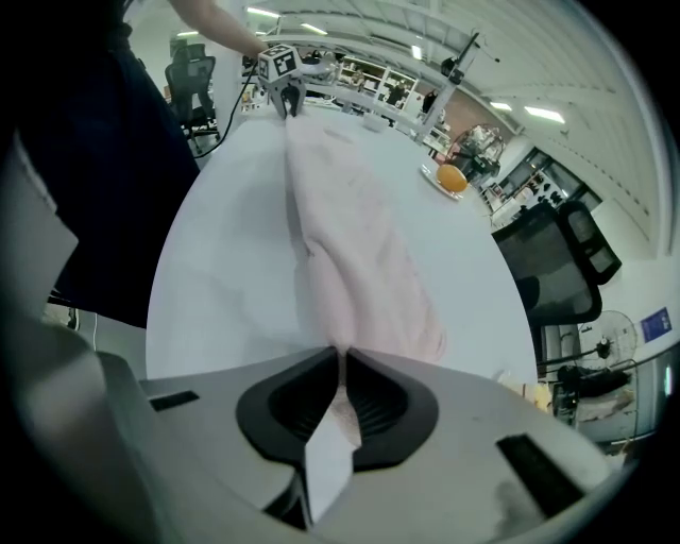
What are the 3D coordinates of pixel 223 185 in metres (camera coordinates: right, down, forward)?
(-0.173, -0.120, 0.190)

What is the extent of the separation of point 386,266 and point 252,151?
1.053ft

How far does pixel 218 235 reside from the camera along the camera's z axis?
0.509 ft

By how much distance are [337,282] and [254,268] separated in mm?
85

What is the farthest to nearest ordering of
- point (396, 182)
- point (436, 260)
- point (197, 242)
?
point (396, 182)
point (436, 260)
point (197, 242)

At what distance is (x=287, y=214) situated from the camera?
19.1 cm

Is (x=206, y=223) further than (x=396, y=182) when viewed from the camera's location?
No

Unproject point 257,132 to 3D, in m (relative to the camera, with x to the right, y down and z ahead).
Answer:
(-0.200, -0.323, 0.289)

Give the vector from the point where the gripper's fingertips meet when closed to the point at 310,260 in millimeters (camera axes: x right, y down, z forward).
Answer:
(-24, -59, 57)

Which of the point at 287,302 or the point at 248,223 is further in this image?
the point at 248,223

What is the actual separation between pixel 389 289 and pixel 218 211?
0.227 meters

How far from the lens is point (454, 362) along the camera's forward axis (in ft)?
0.521

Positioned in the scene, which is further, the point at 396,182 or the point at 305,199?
the point at 396,182

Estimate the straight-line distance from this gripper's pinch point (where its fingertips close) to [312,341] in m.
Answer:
0.038

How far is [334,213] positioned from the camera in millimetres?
189

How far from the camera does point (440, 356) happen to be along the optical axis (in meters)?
0.153

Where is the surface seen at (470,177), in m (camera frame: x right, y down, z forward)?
(1.459, -1.000, 1.369)

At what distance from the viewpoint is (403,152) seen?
17.37 inches

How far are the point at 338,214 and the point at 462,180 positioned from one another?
0.406 meters

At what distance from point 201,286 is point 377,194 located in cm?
27.1

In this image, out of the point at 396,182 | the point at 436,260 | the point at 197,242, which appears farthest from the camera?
the point at 396,182

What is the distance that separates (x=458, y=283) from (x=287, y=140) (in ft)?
1.412

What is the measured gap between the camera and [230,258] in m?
0.147

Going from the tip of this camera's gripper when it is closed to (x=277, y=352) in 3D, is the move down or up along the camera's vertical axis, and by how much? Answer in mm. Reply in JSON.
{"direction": "down", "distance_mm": 22}

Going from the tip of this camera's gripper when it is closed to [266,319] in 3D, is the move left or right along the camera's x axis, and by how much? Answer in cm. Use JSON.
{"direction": "left", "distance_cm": 6.1}

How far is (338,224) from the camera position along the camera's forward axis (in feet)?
0.592

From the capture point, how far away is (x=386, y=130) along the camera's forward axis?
554mm
